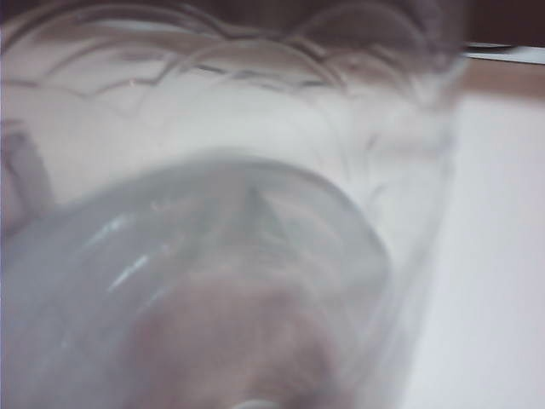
Prompt: Depth of the spot at (515, 174) from the viewer? (Unit: centimeters) Leave out the unit.
Response: 27.3

Prompt: What is the distance between the spot at (515, 174) and the spot at (475, 46), measured point to point? (Unit: centimeters) Leave out the unit.
Response: 25.8

Prompt: What's the camera's distance to the spot at (496, 192)? (Unit: centimeters) Leave out the unit.
Response: 25.9

